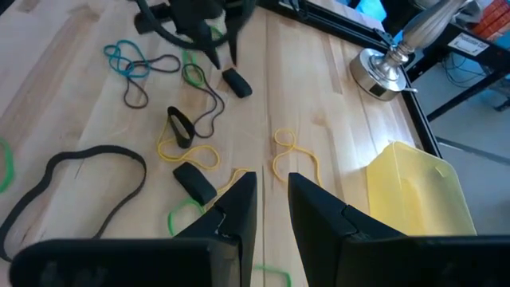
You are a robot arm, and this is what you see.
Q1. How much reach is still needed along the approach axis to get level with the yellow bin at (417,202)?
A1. 276 millimeters

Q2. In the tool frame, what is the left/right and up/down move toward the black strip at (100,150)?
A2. 180 millimeters left and 52 millimeters down

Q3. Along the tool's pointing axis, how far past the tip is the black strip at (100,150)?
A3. 166 millimeters

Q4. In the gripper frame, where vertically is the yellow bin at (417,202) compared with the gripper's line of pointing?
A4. 191 millimeters down

